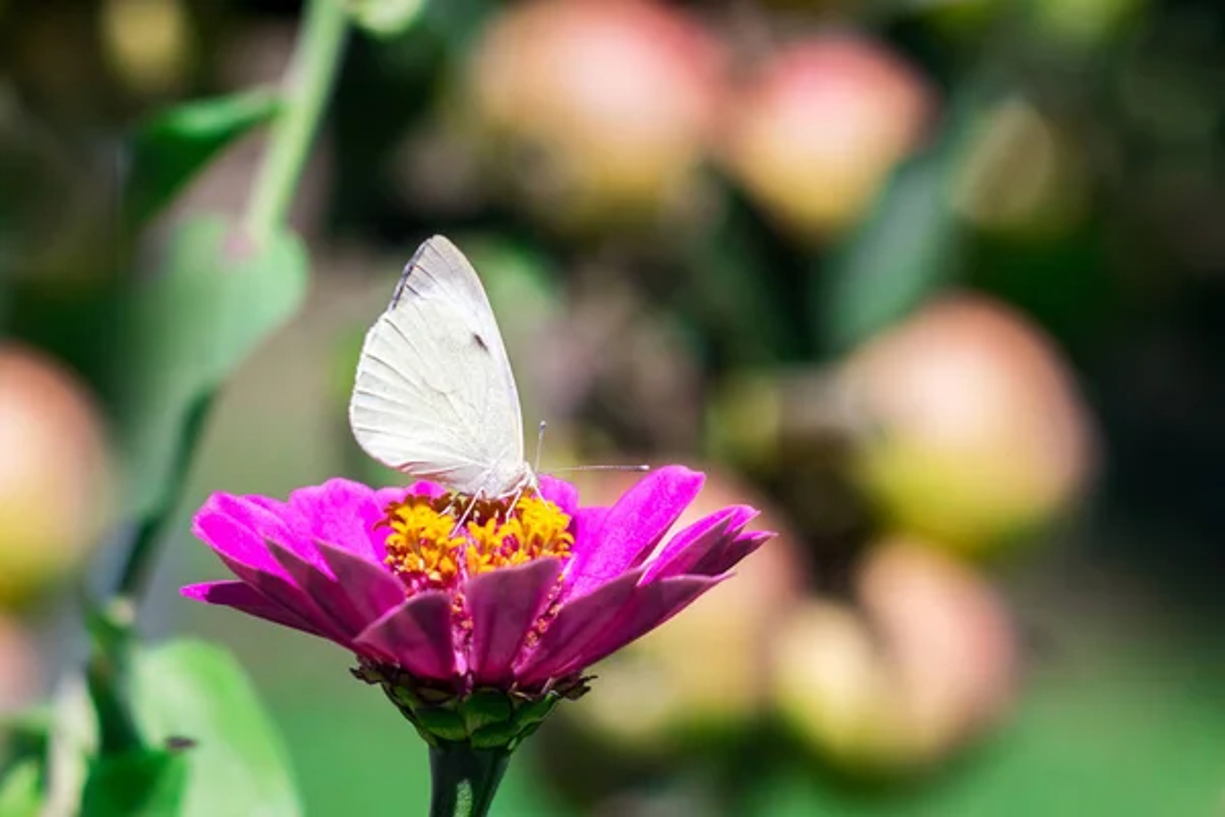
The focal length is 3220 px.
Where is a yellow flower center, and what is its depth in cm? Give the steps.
Position in the image: (472, 542)
Endpoints: (386, 546), (568, 525)
Span in pixels = √((568 - 386)² + (546 - 525)²) = 183 px
True span ≈ 2.2 cm
Distance = focal length × true span / span in pixels = 3220 × 2.2 / 183 = 38.7 cm
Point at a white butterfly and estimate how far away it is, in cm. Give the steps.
Position in the image: (442, 382)
Endpoints: (417, 250), (462, 493)
Span in pixels = √((462 - 417)² + (493 - 250)²) = 247 px
True span ≈ 3.1 cm
Distance = focal length × true span / span in pixels = 3220 × 3.1 / 247 = 40.4 cm
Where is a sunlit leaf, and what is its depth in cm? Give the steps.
Position in the image: (192, 340)
Endpoints: (131, 509), (280, 233)
Span in pixels = √((280 - 131)² + (509 - 233)²) = 314 px
True span ≈ 4.7 cm
Distance = focal length × true span / span in pixels = 3220 × 4.7 / 314 = 48.2 cm
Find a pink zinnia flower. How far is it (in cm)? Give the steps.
Position in the image: (472, 585)
Endpoints: (186, 589), (766, 536)
Span in pixels = √((766 - 186)² + (589 - 536)²) = 582 px
True span ≈ 6.6 cm
Distance = focal length × true span / span in pixels = 3220 × 6.6 / 582 = 36.5 cm
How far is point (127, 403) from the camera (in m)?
0.495
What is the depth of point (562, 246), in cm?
66.4
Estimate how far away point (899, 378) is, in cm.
69.0
